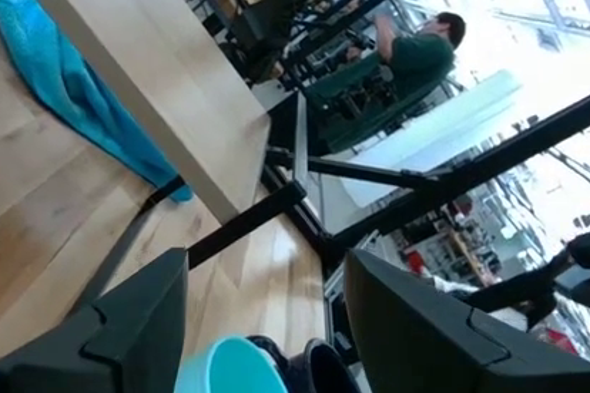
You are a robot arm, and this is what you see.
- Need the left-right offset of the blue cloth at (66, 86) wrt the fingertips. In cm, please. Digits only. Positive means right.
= -17
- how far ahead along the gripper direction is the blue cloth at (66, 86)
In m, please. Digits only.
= 0.35
